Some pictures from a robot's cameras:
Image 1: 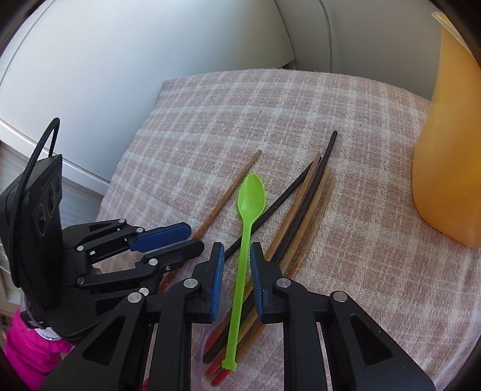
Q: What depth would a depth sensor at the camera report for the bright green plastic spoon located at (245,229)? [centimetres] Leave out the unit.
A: 14.5
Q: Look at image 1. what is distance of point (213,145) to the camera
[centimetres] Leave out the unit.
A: 20.1
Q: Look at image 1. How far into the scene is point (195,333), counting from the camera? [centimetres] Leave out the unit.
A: 13.6
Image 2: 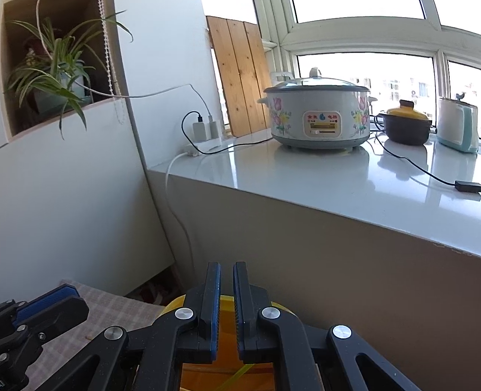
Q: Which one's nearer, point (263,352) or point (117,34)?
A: point (263,352)
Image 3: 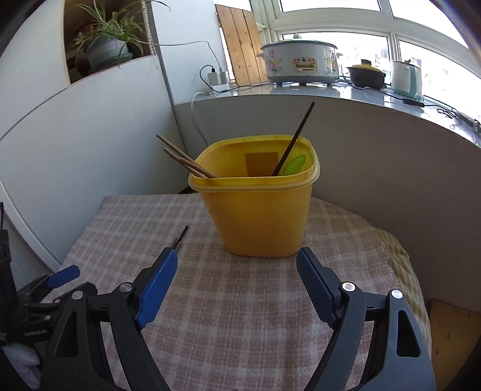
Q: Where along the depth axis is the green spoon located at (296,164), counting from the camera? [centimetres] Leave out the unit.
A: 22.9
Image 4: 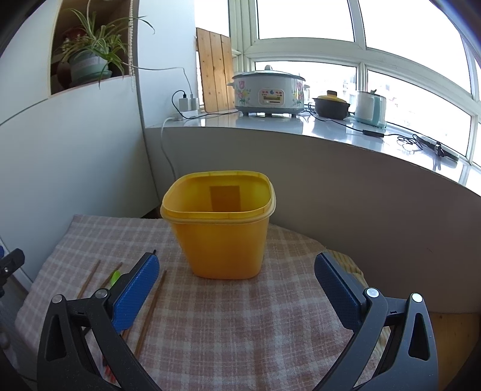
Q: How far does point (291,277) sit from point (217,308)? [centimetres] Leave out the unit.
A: 12.1
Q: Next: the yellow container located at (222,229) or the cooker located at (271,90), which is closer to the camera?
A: yellow container
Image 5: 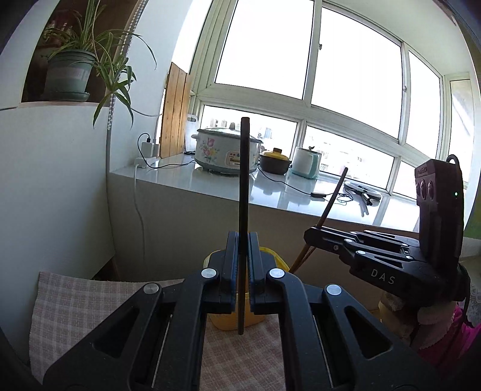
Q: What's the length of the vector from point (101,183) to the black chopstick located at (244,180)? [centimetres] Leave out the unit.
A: 54.5
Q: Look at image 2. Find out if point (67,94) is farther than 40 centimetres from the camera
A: no
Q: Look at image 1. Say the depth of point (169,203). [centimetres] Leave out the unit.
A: 20.0
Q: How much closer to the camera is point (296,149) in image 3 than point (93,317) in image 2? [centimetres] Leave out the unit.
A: 10.7
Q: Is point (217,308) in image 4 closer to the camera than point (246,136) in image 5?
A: no
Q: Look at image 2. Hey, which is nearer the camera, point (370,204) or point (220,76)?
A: point (370,204)
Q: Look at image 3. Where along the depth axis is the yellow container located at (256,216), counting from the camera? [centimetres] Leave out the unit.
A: 19.4
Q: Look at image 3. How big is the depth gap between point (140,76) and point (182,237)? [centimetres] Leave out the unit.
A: 10.6
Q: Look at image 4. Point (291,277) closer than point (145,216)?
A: yes
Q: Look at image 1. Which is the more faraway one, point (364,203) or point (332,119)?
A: point (332,119)
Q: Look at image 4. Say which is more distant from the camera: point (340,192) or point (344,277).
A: point (340,192)
